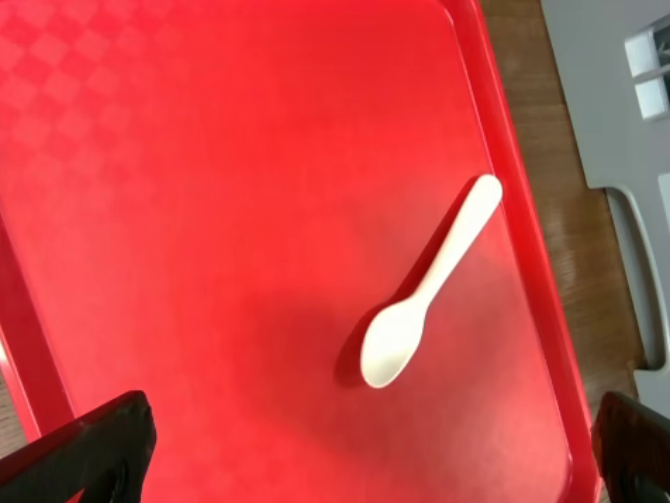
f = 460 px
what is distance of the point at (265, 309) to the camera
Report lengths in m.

0.247 m

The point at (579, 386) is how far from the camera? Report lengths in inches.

11.9 in

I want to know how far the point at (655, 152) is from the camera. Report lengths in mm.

289 mm

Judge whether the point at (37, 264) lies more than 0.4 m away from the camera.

No

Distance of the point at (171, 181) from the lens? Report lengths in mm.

235 mm

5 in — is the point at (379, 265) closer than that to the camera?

No

